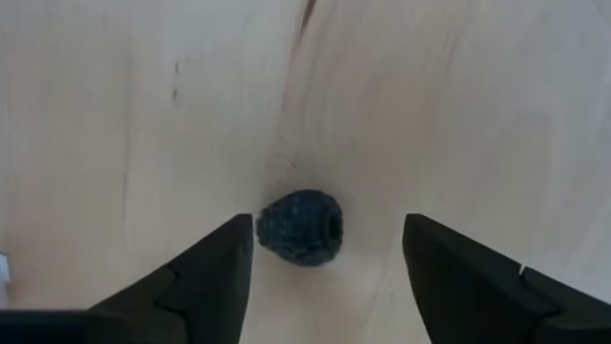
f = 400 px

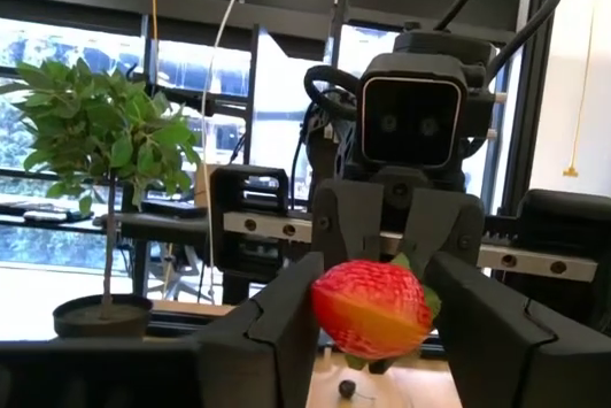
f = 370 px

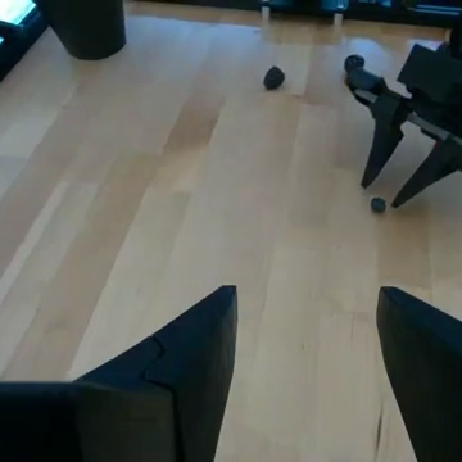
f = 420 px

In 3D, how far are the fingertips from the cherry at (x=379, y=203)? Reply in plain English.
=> Straight-line range from the fingertips to the cherry at (x=379, y=203): 316 mm.
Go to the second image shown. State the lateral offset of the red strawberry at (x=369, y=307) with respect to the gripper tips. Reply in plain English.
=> I need to move sideways to line up with the red strawberry at (x=369, y=307), and the move is 5 mm to the left.
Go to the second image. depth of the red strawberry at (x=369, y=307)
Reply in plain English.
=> The picture puts the red strawberry at (x=369, y=307) at a depth of 76 mm.
